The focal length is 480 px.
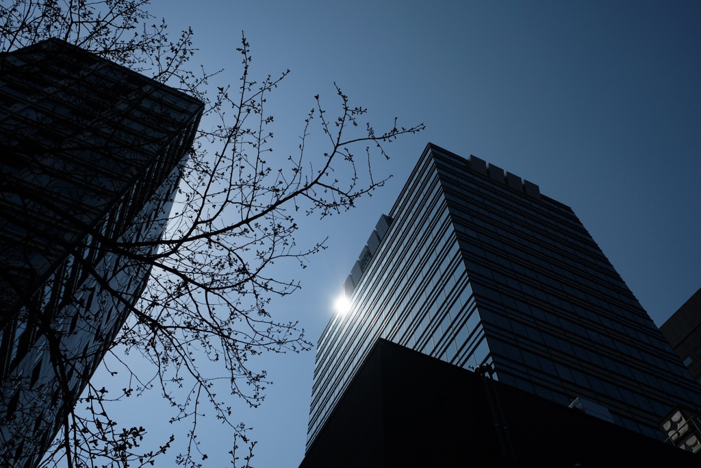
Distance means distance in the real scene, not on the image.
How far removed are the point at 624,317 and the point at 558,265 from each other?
6152mm

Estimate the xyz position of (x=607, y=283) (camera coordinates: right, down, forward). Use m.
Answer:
(22.17, 4.25, 41.72)

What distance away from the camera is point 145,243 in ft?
22.4

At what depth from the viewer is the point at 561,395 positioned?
26.1m

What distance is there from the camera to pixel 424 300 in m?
36.2

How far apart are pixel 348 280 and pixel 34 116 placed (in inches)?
1706

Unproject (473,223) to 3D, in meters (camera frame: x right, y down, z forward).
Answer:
(9.57, -0.85, 37.69)

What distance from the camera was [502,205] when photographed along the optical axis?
4397 centimetres

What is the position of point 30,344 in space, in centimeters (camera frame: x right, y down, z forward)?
(-955, 329, 1444)

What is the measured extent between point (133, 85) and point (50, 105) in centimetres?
1175

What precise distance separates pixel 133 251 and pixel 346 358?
4161cm

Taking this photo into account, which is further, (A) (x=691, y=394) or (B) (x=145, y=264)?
(A) (x=691, y=394)

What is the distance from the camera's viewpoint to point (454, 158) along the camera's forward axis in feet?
158

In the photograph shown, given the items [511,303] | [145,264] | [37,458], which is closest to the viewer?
[145,264]

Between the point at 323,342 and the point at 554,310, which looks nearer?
the point at 554,310

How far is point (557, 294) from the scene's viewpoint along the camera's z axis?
1399 inches

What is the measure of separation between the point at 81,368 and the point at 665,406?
3719 cm

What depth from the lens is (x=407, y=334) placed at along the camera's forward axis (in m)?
36.7

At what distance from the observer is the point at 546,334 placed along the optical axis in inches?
1200

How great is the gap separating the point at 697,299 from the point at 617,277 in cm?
2603

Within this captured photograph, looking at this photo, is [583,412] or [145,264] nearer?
[145,264]

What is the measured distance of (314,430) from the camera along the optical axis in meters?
48.6

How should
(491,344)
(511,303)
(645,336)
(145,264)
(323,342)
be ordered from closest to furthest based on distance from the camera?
(145,264)
(491,344)
(511,303)
(645,336)
(323,342)
